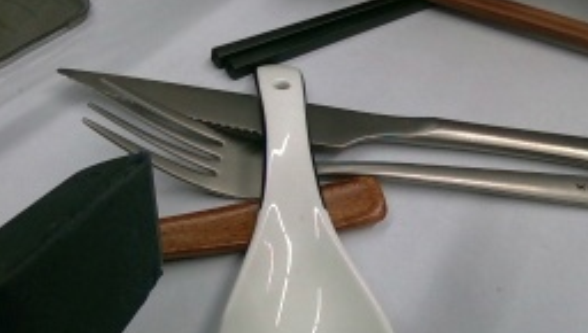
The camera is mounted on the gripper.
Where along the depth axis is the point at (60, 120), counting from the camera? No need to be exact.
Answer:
17 centimetres.
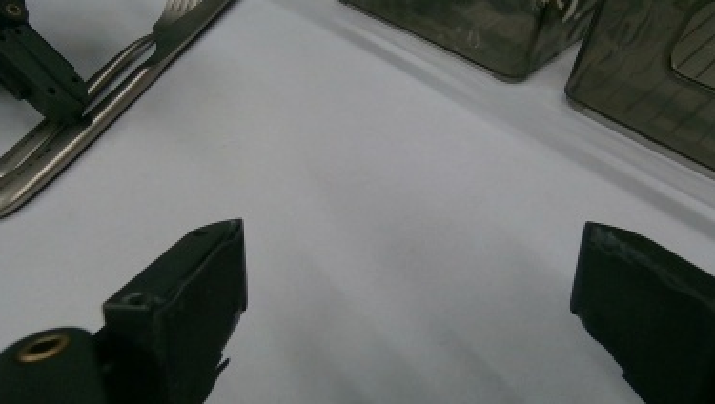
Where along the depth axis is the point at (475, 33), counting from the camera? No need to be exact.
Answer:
21 centimetres.
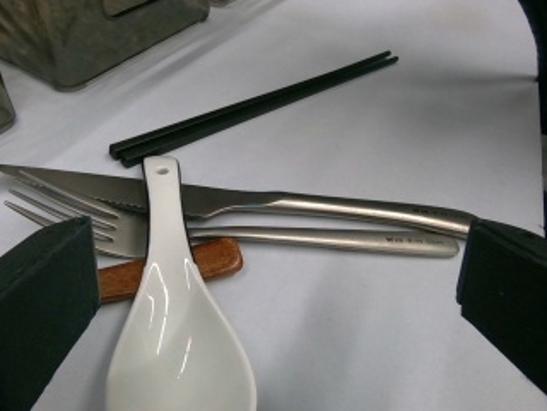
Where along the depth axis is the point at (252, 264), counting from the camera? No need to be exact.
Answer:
16 centimetres.
